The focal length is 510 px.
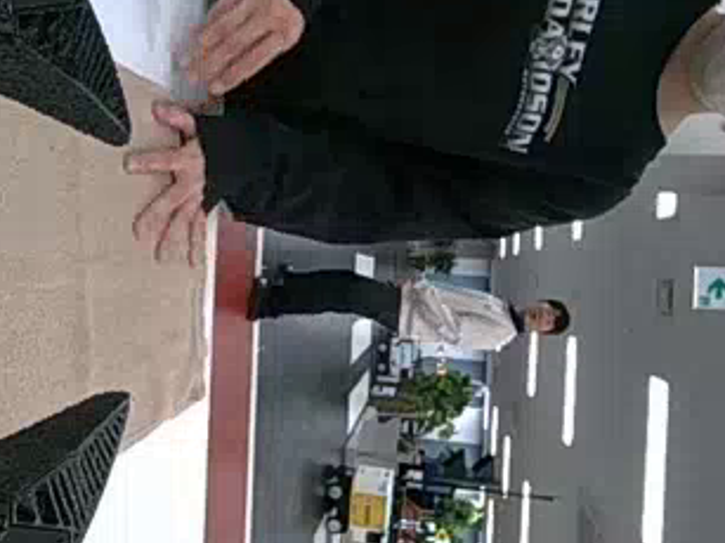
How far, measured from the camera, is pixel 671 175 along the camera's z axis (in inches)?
89.32

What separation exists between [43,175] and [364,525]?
19.147 feet

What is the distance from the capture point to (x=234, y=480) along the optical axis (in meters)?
2.929

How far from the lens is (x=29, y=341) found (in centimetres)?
34.2

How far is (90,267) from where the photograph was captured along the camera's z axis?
40.3cm

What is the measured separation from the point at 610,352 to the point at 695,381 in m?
1.675

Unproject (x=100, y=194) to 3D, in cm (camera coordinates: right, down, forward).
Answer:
(-21.8, -6.4, 41.0)

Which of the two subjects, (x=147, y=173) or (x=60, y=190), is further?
(x=147, y=173)

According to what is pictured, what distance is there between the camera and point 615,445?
4748 mm

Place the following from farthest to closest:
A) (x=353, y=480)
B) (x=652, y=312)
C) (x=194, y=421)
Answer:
(x=353, y=480) > (x=652, y=312) > (x=194, y=421)

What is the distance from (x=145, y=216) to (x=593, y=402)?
5762mm

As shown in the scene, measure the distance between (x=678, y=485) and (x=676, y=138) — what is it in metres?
2.631

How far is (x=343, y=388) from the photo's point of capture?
21.257 feet

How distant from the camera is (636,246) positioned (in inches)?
177.26

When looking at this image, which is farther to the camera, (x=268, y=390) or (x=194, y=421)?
(x=268, y=390)

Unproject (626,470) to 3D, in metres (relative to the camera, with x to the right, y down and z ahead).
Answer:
(2.233, 1.695, 4.466)

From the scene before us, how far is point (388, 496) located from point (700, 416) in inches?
126.86

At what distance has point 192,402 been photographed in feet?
1.914

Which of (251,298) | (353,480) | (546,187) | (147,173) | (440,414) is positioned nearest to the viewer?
(147,173)

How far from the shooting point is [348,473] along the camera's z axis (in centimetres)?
586.3

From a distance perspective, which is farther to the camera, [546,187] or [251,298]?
[251,298]

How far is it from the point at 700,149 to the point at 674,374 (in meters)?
2.264

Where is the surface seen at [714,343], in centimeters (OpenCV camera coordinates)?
(207.9, 42.7, 314.6)
